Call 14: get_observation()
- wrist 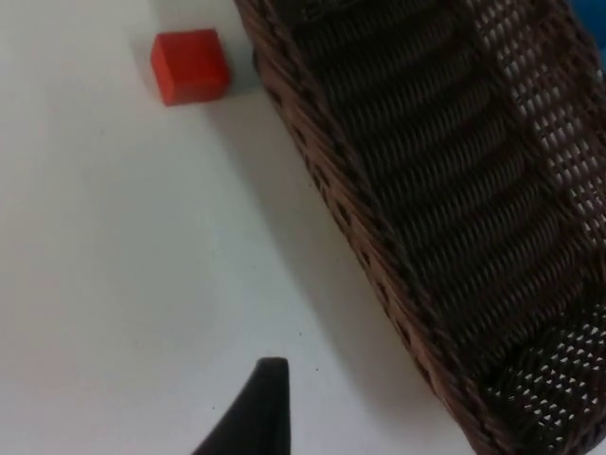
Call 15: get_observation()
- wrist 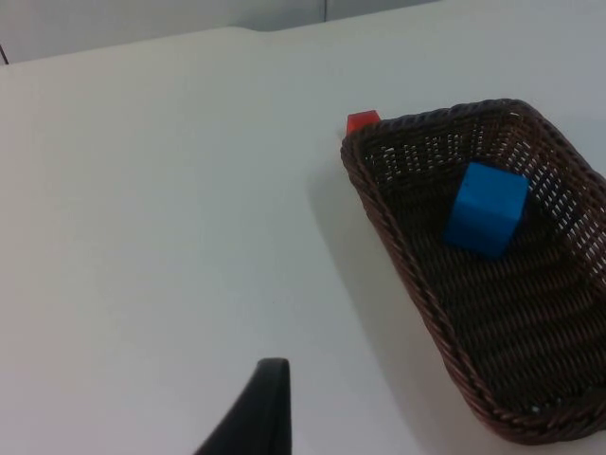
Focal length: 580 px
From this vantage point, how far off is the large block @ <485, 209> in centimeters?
It's 45.4 centimetres away.
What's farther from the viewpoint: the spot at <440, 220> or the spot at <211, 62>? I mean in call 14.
The spot at <440, 220>.
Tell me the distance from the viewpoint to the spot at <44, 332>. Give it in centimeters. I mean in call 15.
Close to 45.1 centimetres.
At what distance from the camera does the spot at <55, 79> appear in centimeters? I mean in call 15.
It's roughly 66.8 centimetres from the lens.
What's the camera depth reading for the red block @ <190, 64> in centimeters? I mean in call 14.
Looks like 28.5 centimetres.
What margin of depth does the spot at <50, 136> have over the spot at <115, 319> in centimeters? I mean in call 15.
My estimate is 14.4 centimetres.
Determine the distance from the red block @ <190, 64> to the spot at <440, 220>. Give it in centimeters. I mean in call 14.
Just about 16.4 centimetres.
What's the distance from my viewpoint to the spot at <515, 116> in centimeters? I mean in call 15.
53.4 centimetres, roughly.
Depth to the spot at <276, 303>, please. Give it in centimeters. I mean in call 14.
I'd estimate 30.5 centimetres.
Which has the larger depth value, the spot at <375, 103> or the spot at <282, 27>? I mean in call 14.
The spot at <375, 103> sits farther back.
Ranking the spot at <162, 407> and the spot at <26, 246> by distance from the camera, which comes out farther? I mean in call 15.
The spot at <26, 246> sits farther back.
